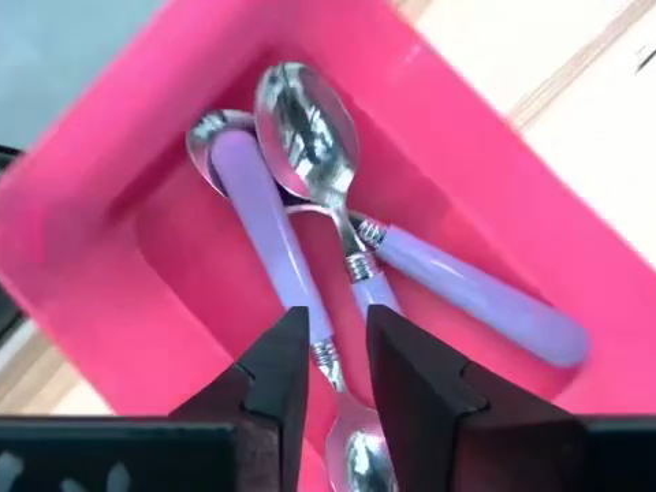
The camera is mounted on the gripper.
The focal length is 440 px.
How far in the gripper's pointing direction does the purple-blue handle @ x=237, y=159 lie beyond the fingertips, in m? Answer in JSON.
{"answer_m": 0.063}
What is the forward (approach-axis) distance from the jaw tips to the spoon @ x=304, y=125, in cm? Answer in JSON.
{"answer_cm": 5.5}
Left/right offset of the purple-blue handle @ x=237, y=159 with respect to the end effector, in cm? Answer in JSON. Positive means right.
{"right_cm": -3.4}
